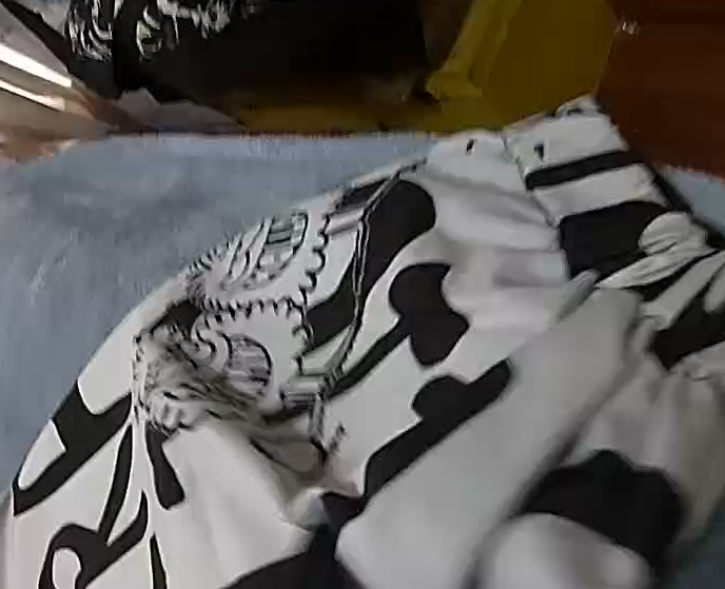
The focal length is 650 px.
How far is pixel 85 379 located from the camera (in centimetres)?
24.2

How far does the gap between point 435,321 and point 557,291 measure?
0.089 feet

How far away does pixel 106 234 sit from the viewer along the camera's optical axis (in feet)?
1.020

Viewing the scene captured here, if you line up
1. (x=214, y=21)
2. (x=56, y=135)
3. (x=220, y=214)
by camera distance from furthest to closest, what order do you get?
(x=56, y=135) > (x=214, y=21) > (x=220, y=214)

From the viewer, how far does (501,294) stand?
131 mm

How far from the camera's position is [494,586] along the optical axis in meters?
0.091

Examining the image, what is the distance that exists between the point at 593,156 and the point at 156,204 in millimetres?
212

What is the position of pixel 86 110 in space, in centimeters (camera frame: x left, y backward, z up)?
(54.1, -115.2, 37.1)

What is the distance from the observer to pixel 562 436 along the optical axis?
9.9 centimetres

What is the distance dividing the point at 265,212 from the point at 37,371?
5.95 inches

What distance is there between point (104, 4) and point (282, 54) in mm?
245

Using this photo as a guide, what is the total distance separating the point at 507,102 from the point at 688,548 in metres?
0.614

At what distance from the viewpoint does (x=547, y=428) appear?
10.0 cm

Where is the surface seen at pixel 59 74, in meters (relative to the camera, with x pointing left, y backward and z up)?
(0.589, -1.105, 0.438)

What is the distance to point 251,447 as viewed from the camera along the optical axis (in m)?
0.137

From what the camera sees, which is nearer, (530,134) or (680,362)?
(680,362)

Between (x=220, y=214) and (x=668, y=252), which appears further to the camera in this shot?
(x=220, y=214)

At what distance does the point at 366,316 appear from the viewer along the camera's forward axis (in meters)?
0.153

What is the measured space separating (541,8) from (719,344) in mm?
657

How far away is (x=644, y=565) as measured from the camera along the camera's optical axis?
0.278 ft

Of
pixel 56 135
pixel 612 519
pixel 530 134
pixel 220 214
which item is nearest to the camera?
pixel 612 519

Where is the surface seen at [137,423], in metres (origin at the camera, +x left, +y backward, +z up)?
(0.077, -0.207, -0.042)

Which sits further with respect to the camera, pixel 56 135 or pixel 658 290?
pixel 56 135
